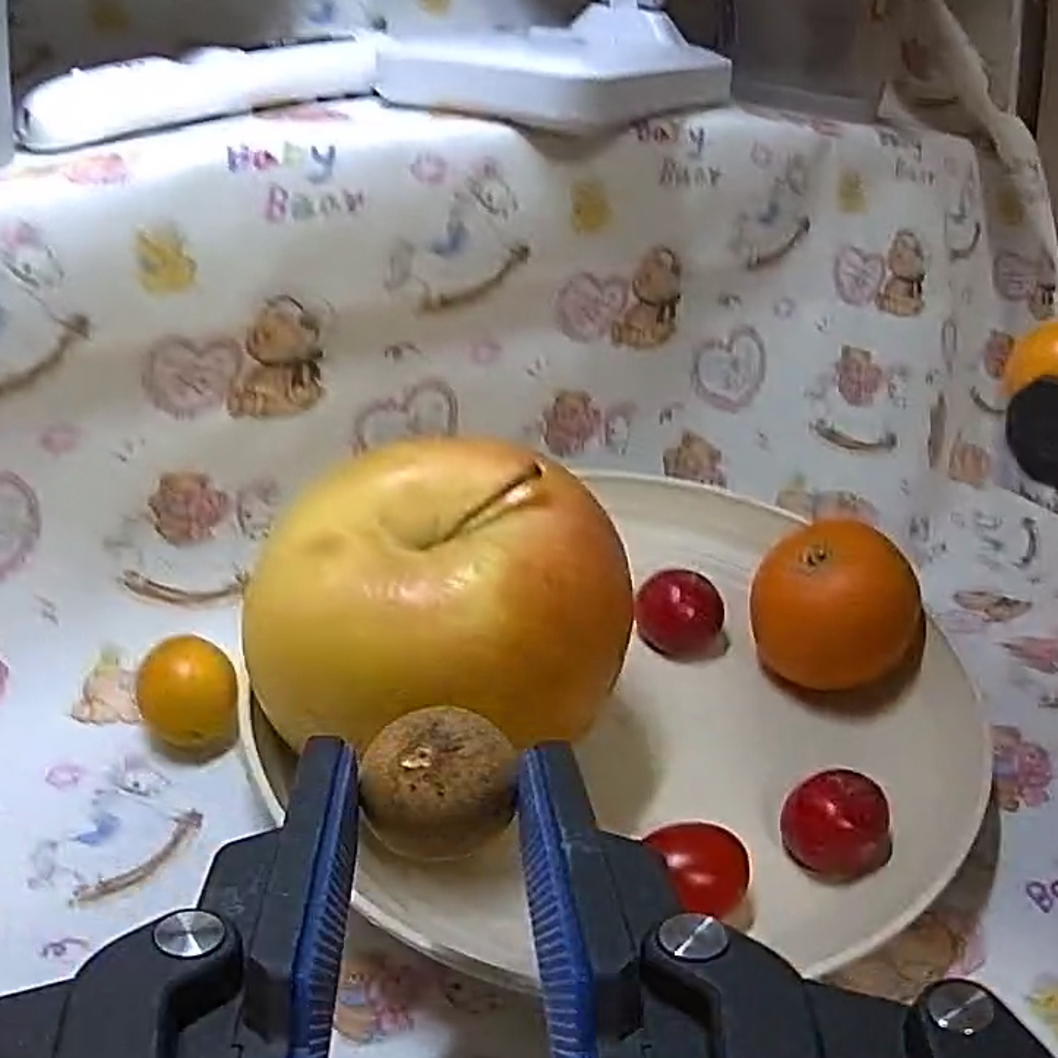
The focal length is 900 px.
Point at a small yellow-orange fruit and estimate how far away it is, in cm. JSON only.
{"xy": [188, 691], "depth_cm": 22.2}
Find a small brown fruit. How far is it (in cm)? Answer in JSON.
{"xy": [441, 779], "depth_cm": 11.9}
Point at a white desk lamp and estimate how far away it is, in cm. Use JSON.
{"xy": [550, 69], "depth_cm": 22.6}
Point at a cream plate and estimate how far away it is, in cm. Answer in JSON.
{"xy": [946, 757], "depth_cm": 19.5}
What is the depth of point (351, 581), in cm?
17.4
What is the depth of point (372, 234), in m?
0.24
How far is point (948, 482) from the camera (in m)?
0.37
